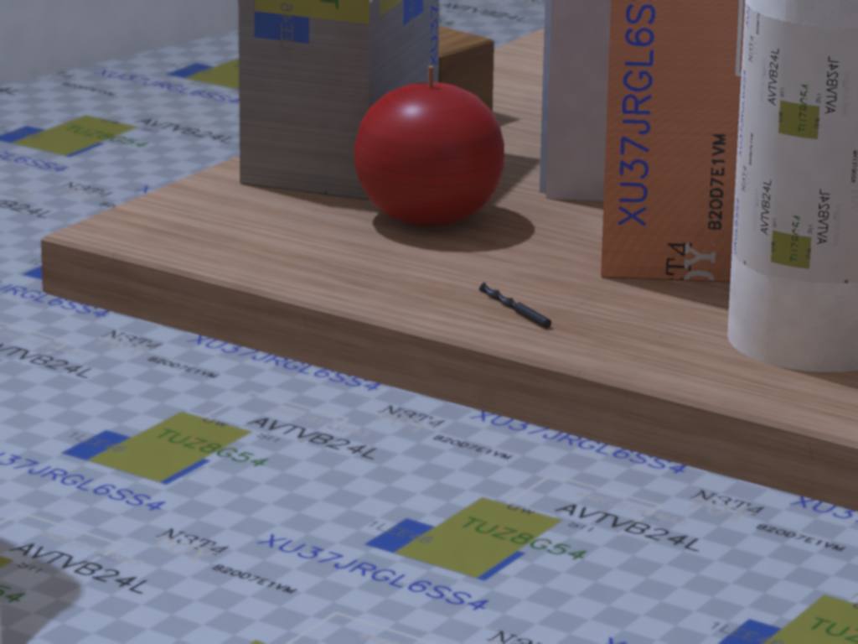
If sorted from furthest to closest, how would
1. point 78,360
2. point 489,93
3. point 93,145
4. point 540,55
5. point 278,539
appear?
point 93,145 → point 78,360 → point 278,539 → point 540,55 → point 489,93

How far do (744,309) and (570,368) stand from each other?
8.0 cm

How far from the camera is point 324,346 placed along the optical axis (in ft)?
4.403

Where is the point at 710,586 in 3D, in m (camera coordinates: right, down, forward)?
(0.259, 0.243, 2.766)

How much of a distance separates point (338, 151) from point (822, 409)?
1.094 ft

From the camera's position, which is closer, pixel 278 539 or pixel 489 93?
pixel 489 93

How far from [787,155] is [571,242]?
0.642 ft

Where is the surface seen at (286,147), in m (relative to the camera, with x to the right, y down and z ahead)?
(-0.070, -0.086, 1.478)

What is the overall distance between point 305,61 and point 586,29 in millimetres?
136

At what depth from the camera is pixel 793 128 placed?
1.240 m

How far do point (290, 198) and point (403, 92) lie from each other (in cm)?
9.1

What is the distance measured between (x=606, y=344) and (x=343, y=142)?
226 mm

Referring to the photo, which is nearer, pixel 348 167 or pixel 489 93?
pixel 348 167

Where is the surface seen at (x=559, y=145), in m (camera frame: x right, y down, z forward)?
(0.064, -0.086, 1.470)

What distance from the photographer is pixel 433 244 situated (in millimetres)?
1416

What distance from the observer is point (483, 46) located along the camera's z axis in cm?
158.6

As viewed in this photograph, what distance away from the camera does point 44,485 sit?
295.5cm

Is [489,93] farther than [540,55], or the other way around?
[540,55]

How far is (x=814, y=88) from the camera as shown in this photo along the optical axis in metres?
1.231

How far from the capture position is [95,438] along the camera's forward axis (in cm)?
306.4

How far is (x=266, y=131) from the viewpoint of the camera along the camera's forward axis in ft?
4.852

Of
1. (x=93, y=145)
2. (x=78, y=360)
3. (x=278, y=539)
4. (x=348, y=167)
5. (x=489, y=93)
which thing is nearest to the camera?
(x=348, y=167)

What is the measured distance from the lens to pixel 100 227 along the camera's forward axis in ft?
4.695
